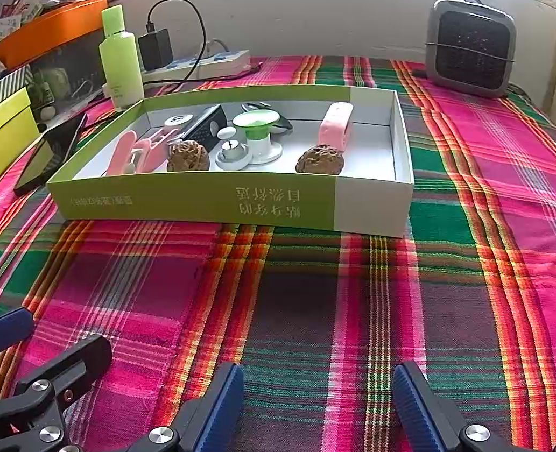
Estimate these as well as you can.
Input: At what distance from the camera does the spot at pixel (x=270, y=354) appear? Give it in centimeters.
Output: 12.7 centimeters.
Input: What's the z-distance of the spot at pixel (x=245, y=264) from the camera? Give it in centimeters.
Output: 16.6 centimeters.
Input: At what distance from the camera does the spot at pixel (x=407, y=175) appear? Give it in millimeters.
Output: 162 millimeters.
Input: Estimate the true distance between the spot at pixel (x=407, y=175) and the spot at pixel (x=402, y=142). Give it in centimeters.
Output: 4.0 centimeters.
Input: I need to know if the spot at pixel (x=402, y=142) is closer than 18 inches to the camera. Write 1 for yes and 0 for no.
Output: 1
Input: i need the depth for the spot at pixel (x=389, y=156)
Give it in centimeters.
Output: 23.1 centimeters.
